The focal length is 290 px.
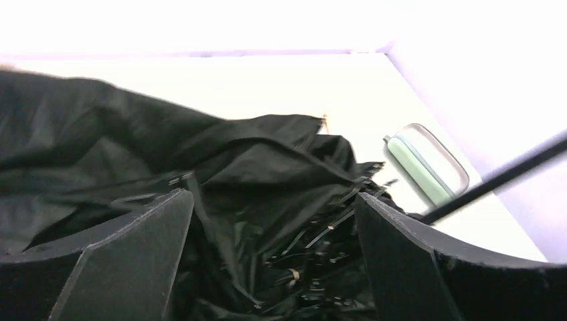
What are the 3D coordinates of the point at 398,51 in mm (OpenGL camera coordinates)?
(356, 345, -879)

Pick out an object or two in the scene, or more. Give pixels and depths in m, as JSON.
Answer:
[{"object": "mint-green pouch", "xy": [421, 164], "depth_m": 0.559}]

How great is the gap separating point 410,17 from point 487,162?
44.2 cm

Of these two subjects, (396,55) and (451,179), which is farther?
(396,55)

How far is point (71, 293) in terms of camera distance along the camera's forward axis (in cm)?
6.7

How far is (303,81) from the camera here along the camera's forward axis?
0.614 m

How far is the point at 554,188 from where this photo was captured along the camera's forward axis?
67.0cm

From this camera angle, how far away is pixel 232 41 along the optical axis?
53.4cm

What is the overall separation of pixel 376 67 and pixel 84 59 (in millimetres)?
669

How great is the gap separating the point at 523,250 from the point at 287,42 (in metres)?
0.714

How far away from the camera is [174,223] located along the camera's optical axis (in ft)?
0.420

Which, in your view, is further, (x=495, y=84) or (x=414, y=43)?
(x=414, y=43)

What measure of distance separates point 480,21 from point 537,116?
265 mm

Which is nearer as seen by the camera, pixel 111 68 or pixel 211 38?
pixel 111 68

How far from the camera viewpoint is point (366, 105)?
0.670 meters

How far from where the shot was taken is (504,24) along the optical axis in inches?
26.30

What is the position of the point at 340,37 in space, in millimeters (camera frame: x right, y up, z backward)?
(142, 305, -697)

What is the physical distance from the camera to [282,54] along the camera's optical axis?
631 millimetres
